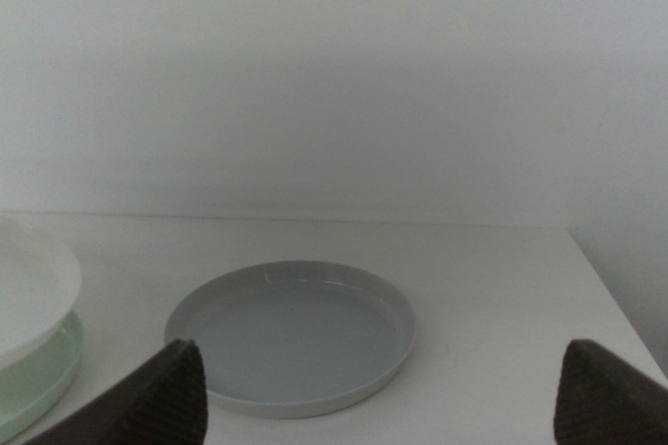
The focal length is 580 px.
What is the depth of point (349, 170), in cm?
63.0
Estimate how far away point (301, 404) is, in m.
0.358
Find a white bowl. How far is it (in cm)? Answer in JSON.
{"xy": [0, 307], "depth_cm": 45.6}
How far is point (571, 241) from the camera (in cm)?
63.0
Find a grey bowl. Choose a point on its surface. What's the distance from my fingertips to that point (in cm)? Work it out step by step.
Where the fingertips would meet: pixel (379, 389), depth ≈ 11.9 cm
Grey bowl: pixel (291, 336), depth ≈ 44.7 cm
Forward = object depth − fingertip depth = 44.7 − 11.9 = 32.8 cm
Right of the fingertips ≈ -4.8 cm
Down from the fingertips ≈ 4.8 cm
Distance = √(forward² + right² + down²) = √(32.8² + (-4.8)² + 4.8²) = 33.5 cm
